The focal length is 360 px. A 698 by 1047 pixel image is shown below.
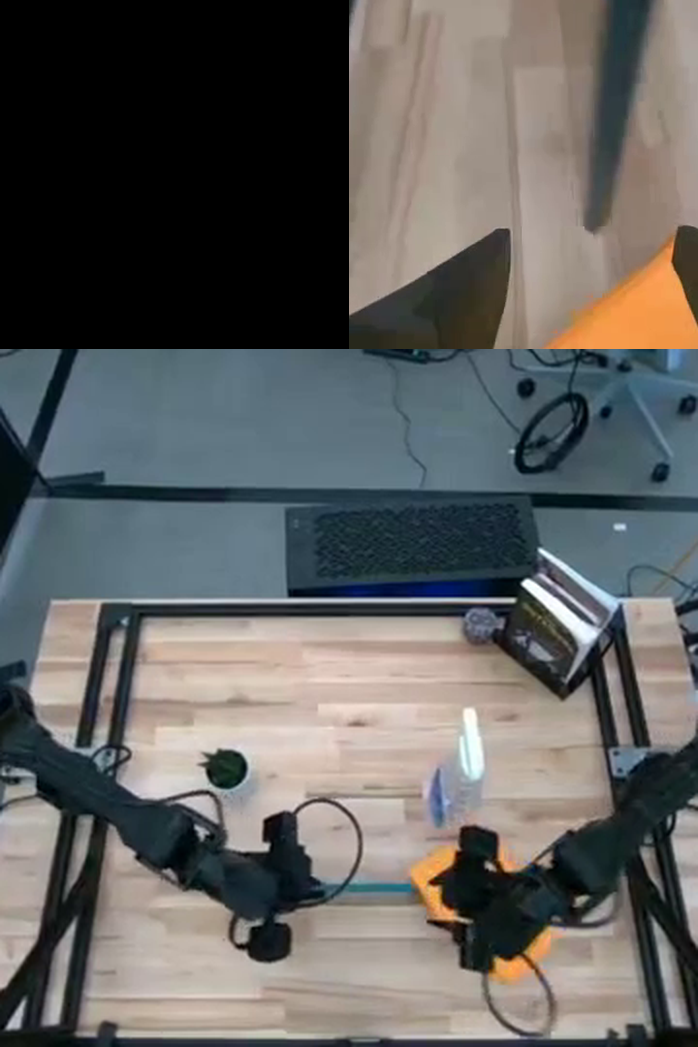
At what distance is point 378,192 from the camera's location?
0.253 meters

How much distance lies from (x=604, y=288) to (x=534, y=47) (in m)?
0.194

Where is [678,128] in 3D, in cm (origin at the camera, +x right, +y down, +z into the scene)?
(10.8, -3.2, 24.4)

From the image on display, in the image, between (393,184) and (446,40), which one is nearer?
(393,184)

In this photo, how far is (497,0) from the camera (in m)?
0.324

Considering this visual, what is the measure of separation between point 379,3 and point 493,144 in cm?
19.1

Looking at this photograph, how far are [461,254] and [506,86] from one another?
0.695ft

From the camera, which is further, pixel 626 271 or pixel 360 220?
pixel 360 220

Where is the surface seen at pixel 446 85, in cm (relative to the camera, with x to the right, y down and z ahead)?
(-5.8, -6.9, 28.8)

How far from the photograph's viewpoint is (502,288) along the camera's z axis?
9.4cm

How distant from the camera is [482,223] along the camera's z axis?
23.3cm

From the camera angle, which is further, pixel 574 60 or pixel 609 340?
pixel 574 60

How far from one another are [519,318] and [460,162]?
11.1 centimetres

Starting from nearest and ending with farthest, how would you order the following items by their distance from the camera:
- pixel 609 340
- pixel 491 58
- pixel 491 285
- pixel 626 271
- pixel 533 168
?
pixel 491 285 < pixel 609 340 < pixel 626 271 < pixel 533 168 < pixel 491 58

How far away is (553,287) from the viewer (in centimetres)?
21.0

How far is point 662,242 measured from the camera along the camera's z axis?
211 millimetres

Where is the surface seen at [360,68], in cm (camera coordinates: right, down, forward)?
(-13.0, -8.5, 30.7)

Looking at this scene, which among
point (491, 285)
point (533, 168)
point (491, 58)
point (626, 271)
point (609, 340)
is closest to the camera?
point (491, 285)

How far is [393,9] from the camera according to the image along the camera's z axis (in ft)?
1.098

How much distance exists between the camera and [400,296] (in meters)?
0.067

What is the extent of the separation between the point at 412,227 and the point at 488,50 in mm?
153

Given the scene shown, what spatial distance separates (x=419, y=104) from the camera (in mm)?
283

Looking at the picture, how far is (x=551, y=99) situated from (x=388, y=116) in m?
0.122
